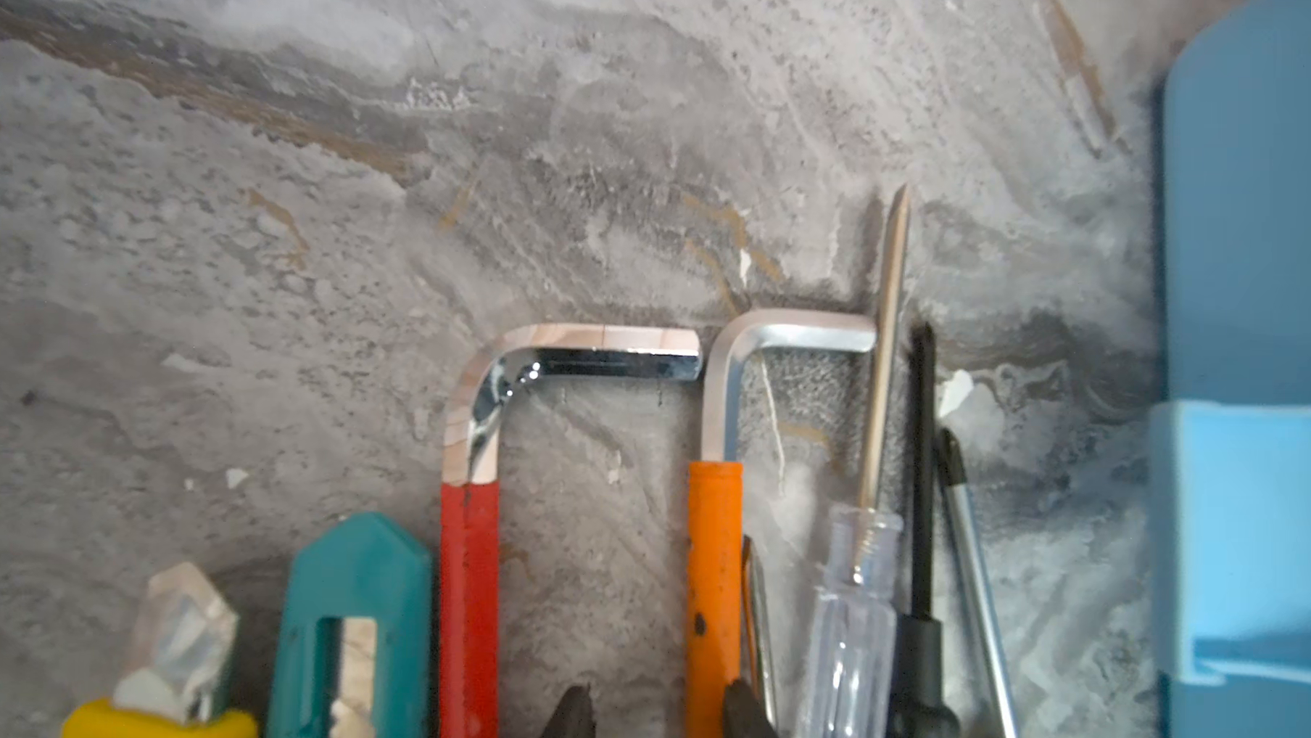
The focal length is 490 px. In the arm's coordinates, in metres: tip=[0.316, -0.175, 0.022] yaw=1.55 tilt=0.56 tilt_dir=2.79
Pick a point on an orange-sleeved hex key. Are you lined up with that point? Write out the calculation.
Orange-sleeved hex key: pixel (716, 588)
Where the gripper would land: (640, 688)
Offset right in the picture ≈ 0.014 m
Offset up in the picture ≈ 0.022 m
Picture right, in the arm's axes = (cos(yaw), sin(yaw)) = (cos(1.55), sin(1.55)) = (0.021, 1.000)
Picture up, in the arm's axes = (-sin(yaw), cos(yaw)) = (-1.000, 0.021)
Move = offset right × picture right + offset up × picture up = 0.014 × (0.021, 1.000) + 0.022 × (-1.000, 0.021) = (-0.022, 0.014) m
New position = tip + move = (0.316, -0.175) + (-0.022, 0.014) = (0.294, -0.161) m
Length of the move = √((-0.022)² + 0.014²) = 0.026 m
Lined up (within 0.02 m)? 0.026 ≥ 0.02, so no
